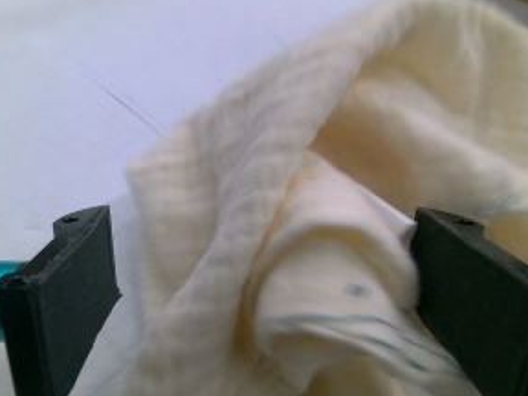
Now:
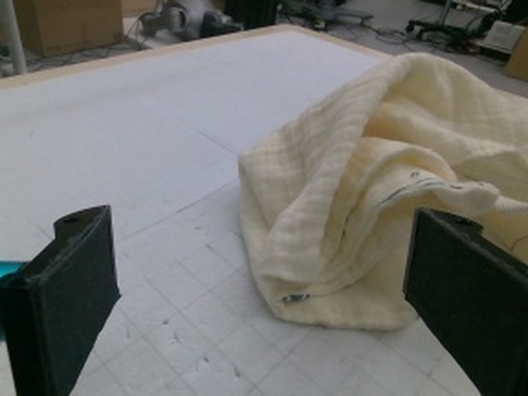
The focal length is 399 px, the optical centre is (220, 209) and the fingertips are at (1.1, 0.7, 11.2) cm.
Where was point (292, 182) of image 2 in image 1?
[202, 224]
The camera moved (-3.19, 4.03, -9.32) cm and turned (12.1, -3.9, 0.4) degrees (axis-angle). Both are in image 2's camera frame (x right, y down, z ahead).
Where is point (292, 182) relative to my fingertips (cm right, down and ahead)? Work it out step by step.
In image 1: (202, 224)
Lens distortion: small
With the camera's turn undone = (202, 224) rotated by (-12.1, 3.9, -0.4) degrees = (230, 310)
Shift in y = 310 − 182 = 128 px
Pixels from centre = 310 − 209 = 101 px
Depth = (focal length × move down − pixels from centre × move ahead) ÷ shift = (399 × 4.03 − 101 × (-9.32)) ÷ 128 = (1607.97 − (-941.32)) ÷ 128 = 2549.29 ÷ 128 = 19.9 cm
Right of the camera = (x − centre x) × depth ÷ focal length = (292 − 220) × 19.9 ÷ 399 = 3.6 cm
Down from the camera = (y − centre y) × depth ÷ focal length = (182 − 209) × 19.9 ÷ 399 = -1.3 cm
From the fingertips = (right, down, depth) − fingertips = (3.6, -1.3, 19.9) − (1.1, 0.7, 11.2) = (2.5, -2.0, 8.7) cm
Between the fingers? no
